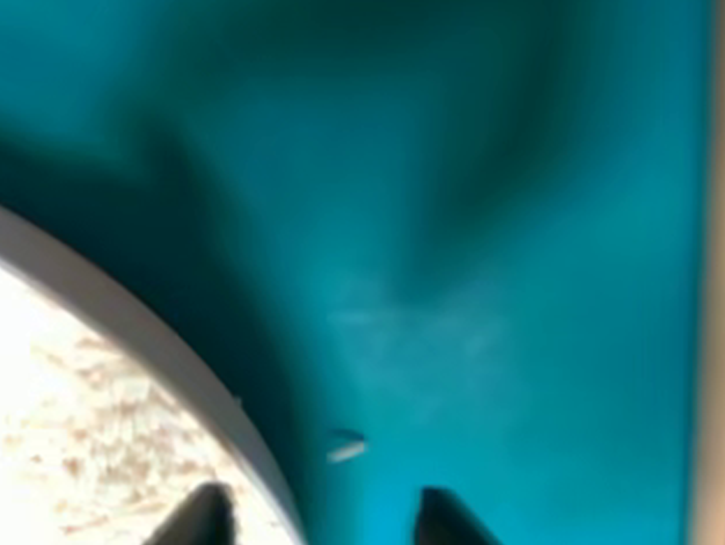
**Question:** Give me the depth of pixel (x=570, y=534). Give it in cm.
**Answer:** 14.6 cm

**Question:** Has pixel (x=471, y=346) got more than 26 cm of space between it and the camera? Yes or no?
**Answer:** No

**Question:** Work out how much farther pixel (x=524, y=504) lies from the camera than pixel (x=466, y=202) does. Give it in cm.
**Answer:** 3.1 cm

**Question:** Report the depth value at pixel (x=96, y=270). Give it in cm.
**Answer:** 11.8 cm

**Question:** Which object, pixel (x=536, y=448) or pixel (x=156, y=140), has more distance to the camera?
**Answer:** Pixel (x=536, y=448)

